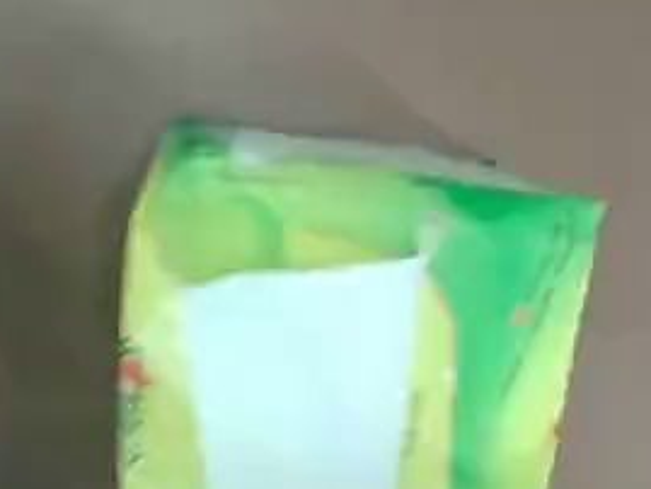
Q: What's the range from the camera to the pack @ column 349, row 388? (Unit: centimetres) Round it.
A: 21 centimetres
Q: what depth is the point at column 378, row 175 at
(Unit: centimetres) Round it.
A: 21 centimetres
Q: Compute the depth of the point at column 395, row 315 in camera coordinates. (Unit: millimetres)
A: 213 millimetres
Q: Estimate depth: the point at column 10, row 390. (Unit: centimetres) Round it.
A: 25 centimetres
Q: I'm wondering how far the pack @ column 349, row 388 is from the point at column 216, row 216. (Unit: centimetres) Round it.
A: 5 centimetres
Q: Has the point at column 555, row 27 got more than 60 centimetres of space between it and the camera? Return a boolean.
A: False
